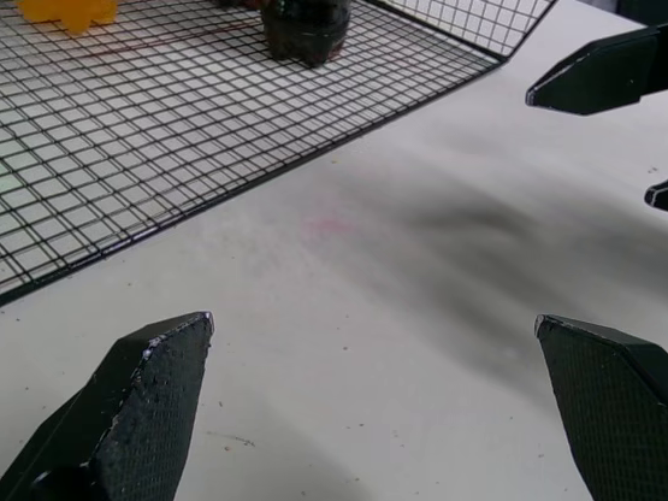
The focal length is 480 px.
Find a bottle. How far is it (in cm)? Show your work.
Position in the image: (303, 29)
Endpoints: (266, 33), (344, 33)
Apparent span = 344 - 266 = 78 px
Physical span ~ 5.2 cm
Depth = focal length * physical span / apparent span = 480 * 5.2 / 78 = 32.0 cm
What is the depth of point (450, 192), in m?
0.24
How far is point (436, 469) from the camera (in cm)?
13.9
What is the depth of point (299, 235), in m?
0.20
